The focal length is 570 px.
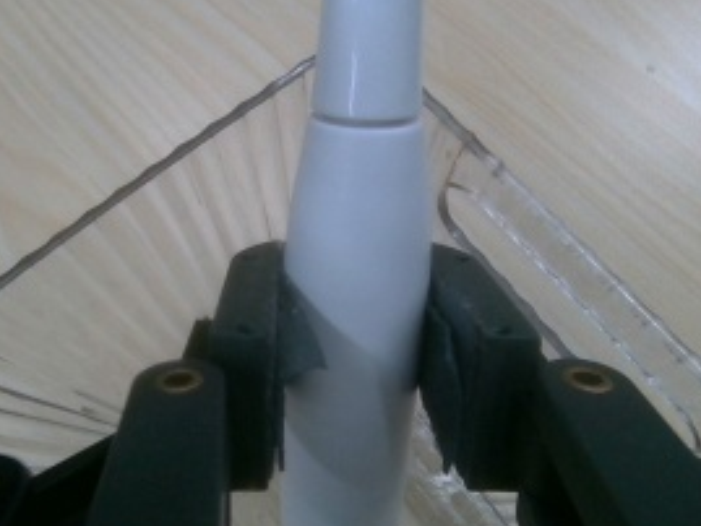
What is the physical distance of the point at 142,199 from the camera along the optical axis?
0.210 m

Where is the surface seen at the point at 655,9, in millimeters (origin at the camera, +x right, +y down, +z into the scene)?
(131, -110, 255)

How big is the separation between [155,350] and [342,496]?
4.59 inches

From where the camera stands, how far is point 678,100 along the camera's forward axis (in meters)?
0.238

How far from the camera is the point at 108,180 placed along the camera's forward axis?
21.3cm

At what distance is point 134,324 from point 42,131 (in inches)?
3.72

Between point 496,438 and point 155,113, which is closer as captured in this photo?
point 496,438

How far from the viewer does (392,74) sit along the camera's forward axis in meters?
0.076

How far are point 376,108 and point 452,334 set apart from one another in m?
0.034

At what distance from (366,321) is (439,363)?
0.040 feet

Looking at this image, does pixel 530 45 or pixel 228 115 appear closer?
pixel 228 115

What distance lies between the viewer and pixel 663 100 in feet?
0.780

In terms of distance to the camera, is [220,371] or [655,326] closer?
[220,371]

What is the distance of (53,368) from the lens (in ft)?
0.613

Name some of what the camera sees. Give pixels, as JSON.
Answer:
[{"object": "clear holder", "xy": [69, 316]}]

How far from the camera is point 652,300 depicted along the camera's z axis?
0.679 ft

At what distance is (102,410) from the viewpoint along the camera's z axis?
0.183m

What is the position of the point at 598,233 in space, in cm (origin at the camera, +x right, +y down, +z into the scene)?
(9.0, -1.1, 21.6)
